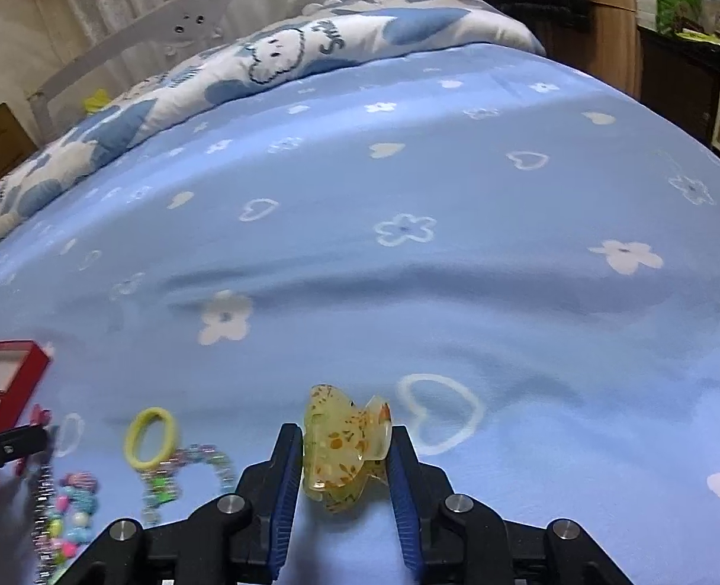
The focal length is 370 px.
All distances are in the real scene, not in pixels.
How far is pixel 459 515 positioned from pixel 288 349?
0.467ft

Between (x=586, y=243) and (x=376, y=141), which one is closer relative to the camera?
(x=586, y=243)

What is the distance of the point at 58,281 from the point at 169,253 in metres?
0.229

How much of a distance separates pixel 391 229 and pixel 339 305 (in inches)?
2.95

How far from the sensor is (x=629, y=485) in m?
0.095

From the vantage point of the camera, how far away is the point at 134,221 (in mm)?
401

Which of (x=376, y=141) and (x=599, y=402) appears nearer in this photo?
(x=599, y=402)

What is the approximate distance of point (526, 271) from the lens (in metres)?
0.187

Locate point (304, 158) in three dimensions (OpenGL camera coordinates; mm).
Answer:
(-60, 150, -383)

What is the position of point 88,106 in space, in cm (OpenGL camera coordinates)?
(-125.3, 95.3, -120.9)

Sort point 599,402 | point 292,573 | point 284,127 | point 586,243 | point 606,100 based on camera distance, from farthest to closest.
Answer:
point 284,127, point 606,100, point 586,243, point 599,402, point 292,573

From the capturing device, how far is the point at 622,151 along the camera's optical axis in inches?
10.26

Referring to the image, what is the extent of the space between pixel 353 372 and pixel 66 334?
11.88 inches

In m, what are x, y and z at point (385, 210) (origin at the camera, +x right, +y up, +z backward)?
(0.019, 0.062, -0.270)

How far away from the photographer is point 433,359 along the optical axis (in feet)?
0.543

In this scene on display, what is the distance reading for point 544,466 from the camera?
0.115 meters

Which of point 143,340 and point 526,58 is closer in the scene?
point 143,340

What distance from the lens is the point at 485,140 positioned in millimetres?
325

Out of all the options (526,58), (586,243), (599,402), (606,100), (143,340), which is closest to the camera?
(599,402)

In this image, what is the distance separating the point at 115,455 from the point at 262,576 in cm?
17.1

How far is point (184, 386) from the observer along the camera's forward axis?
7.57 inches

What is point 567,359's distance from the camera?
14.5 cm

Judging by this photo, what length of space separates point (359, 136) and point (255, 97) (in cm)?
48.9
